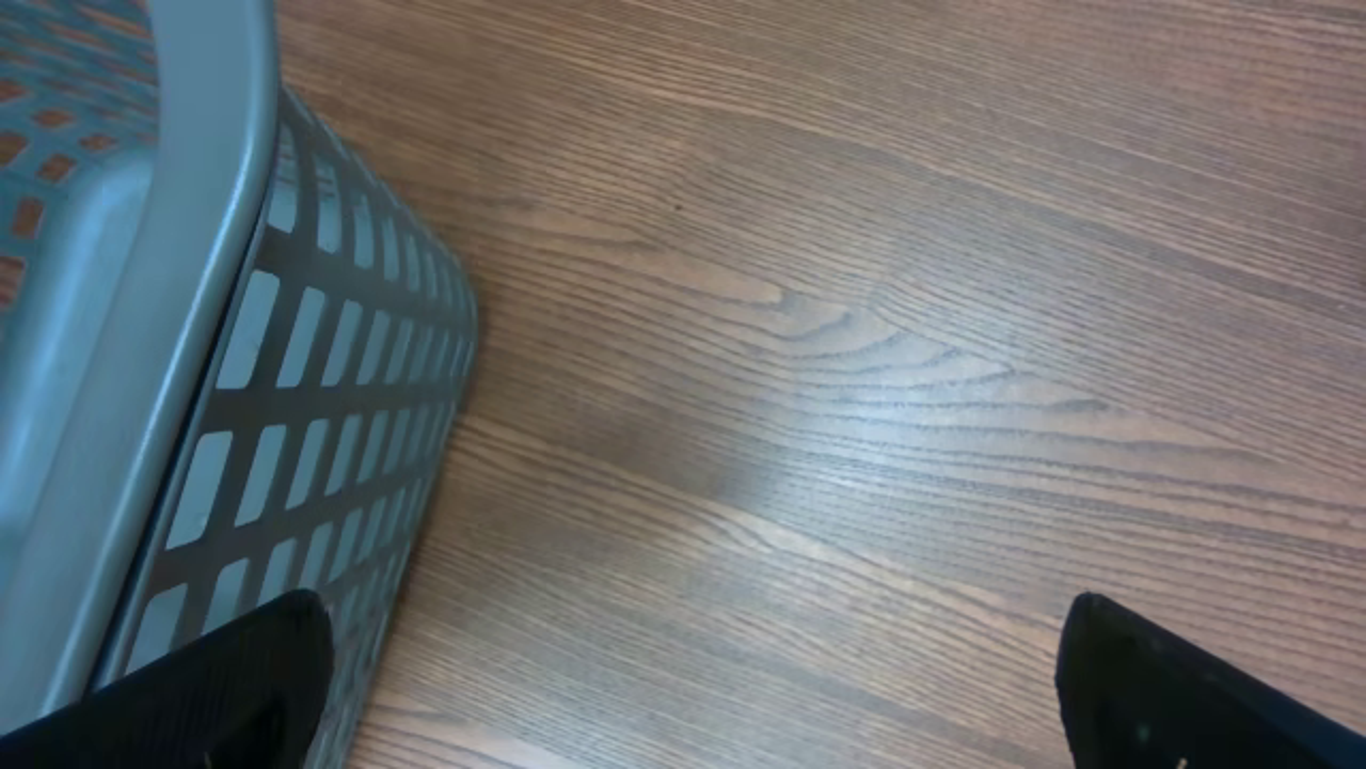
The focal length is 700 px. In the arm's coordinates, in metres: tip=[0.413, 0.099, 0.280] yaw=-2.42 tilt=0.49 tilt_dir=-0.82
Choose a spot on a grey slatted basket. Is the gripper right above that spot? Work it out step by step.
Grey slatted basket: pixel (272, 306)
Where the gripper would land: (692, 467)
Error right in the image ≈ -0.098 m
Error up in the image ≈ 0.055 m
Image right, in the arm's axes = (cos(yaw), sin(yaw)) = (cos(-2.42), sin(-2.42)) = (-0.751, -0.661)
Image up, in the arm's axes = (-sin(yaw), cos(yaw)) = (0.661, -0.751)
Move = error right · image right + error up · image up = -0.098 · (-0.751, -0.661) + 0.055 · (0.661, -0.751) = (0.110, 0.023) m
New position = tip + move = (0.413, 0.099) + (0.110, 0.023) = (0.523, 0.122) m
Distance to move = √(0.110² + 0.023²) = 0.112 m
Lined up (within 0.02 m)? 0.112 ≥ 0.02, so no
